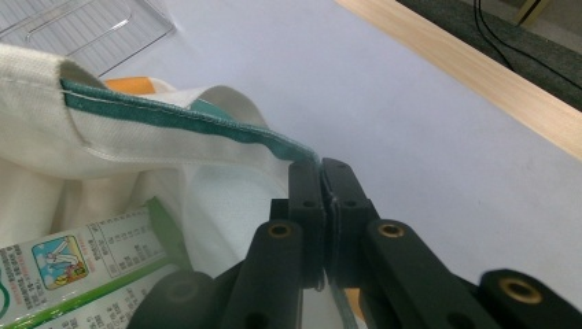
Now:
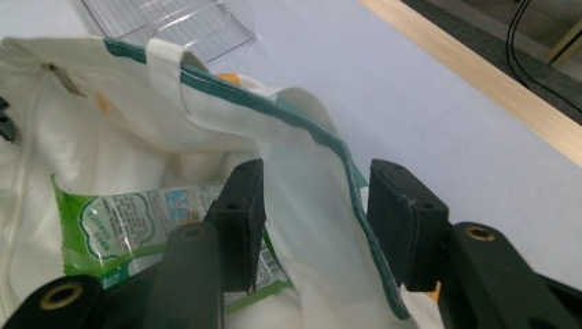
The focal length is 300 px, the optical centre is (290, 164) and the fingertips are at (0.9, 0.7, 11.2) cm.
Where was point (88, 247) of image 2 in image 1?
out of view
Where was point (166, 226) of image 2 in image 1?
[30, 293]
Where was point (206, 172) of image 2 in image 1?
[115, 200]
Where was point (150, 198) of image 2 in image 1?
[5, 258]
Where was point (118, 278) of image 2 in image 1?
out of view
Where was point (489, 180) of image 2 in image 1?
[450, 169]
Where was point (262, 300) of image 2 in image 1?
out of view
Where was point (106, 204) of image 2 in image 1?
out of view
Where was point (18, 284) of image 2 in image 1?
out of view
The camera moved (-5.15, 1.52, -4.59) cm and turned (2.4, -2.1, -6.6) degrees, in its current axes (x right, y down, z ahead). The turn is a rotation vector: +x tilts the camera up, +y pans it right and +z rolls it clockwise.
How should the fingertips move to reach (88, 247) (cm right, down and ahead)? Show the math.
Match in image 1: out of view, so can't triangulate
Depth ≈ 17.7 cm
Right of the camera ≈ -12.1 cm
Down from the camera ≈ 5.0 cm
Offset = (right, down, depth) − fingertips = (-12.1, 5.0, 17.7) − (0.9, 0.7, 11.2) = (-13.0, 4.3, 6.5) cm
Between the fingers? no
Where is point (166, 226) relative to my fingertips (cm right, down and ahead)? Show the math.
Match in image 1: (30, 293)
Lens distortion: small
With the camera's turn undone = (30, 293) rotated by (-2.4, 2.1, 6.6) degrees = (31, 274)
Disparity in x = 31 − 166 = -135 px
Pixels from centre = 31 − 290 = -259 px
Depth = (focal length × move right − pixels from centre × move ahead) ÷ disparity = (300 × (-5.15) − (-259) × (-4.59)) ÷ (-135) = (-1545 − 1188.81) ÷ (-135) = -2733.81 ÷ (-135) = 20.3 cm
Right of the camera = (x − centre x) × depth ÷ focal length = (166 − 290) × 20.3 ÷ 300 = -8.4 cm
Down from the camera = (y − centre y) × depth ÷ focal length = (226 − 164) × 20.3 ÷ 300 = 4.2 cm
Offset = (right, down, depth) − fingertips = (-8.4, 4.2, 20.3) − (0.9, 0.7, 11.2) = (-9.3, 3.5, 9.1) cm
Between the fingers? no
